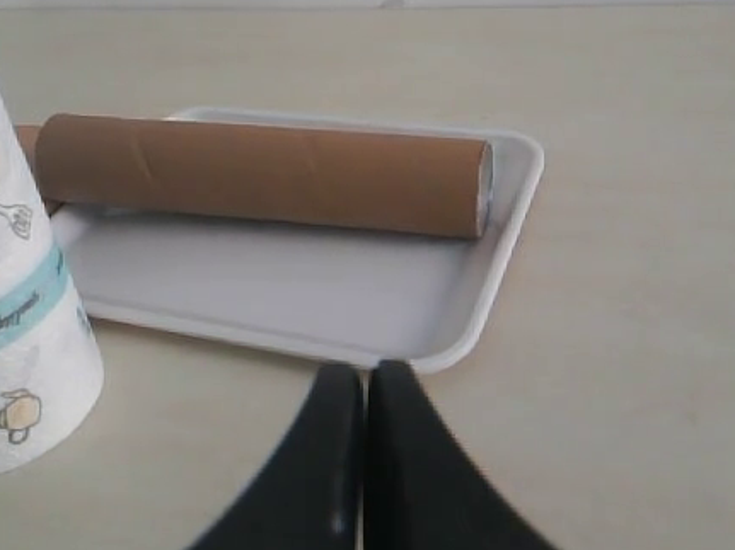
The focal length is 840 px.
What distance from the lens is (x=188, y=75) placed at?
64.7cm

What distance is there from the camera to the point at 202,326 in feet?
1.329

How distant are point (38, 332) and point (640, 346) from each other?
25.0 cm

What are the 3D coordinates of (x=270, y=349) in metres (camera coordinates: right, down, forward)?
(-0.045, 0.034, 0.391)

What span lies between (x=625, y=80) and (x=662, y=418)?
0.938ft

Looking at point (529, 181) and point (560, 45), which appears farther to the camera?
point (560, 45)

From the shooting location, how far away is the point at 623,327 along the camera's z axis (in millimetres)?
377

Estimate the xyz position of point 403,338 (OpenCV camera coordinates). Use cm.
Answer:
(1.6, 2.9, 38.8)

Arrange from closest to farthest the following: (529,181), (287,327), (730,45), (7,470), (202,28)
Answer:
1. (7,470)
2. (287,327)
3. (529,181)
4. (730,45)
5. (202,28)

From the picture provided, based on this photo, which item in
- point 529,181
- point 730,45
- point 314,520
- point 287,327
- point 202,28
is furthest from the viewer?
point 202,28

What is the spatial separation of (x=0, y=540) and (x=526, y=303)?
0.786 ft

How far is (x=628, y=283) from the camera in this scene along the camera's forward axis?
399mm

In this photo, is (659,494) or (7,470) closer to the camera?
(659,494)

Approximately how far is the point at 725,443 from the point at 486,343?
0.104 m

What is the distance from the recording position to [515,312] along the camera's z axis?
0.394 meters

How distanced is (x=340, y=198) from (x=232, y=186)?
0.197 ft

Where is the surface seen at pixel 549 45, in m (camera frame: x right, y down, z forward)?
(0.134, -0.169, 0.607)

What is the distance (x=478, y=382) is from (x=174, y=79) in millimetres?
396

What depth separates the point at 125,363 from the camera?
40.3cm

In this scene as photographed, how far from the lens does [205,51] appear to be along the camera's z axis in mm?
682

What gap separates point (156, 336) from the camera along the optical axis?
1.356 ft

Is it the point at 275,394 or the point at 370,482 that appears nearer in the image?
the point at 370,482

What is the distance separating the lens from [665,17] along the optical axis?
2.024 ft
